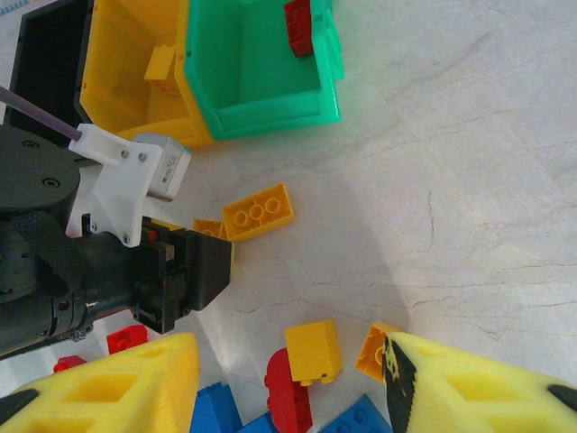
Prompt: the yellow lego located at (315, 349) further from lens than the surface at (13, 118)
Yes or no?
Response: No

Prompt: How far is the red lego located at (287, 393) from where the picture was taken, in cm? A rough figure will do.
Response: Around 26 centimeters

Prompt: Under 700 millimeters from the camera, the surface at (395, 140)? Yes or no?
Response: Yes

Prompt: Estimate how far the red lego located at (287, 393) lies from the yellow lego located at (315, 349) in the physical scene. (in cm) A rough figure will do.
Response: Around 4 centimeters

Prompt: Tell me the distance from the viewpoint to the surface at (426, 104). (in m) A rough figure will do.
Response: Around 0.29 meters

